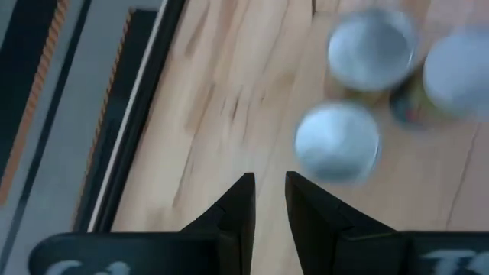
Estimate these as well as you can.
To be horizontally centred in the photo, the silver-lidded can at (337, 142) would need to move left.
In this shot, the vertical image direction of the silvery-lidded can at (372, 42) with respect to the silver-lidded can at (337, 142) is up.
To reach the horizontal middle of the picture, the silvery-lidded can at (372, 42) must slide left.
